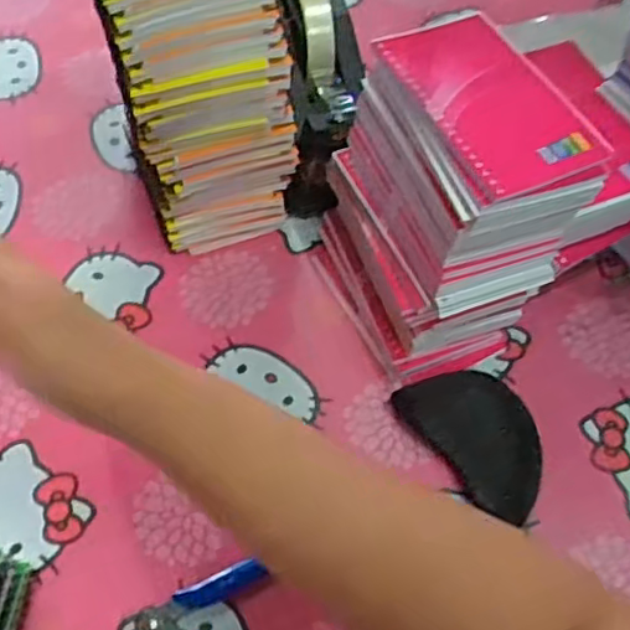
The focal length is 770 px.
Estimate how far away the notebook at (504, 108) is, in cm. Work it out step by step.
Endpoints: (410, 31), (560, 182)
Real size ≈ 12.2 cm
Size in pixels = √((560 - 410)² + (182 - 31)²) = 213 px
Distance from the camera = focal length · real size / size in pixels = 770 · 12.2 / 213 = 44.1 cm
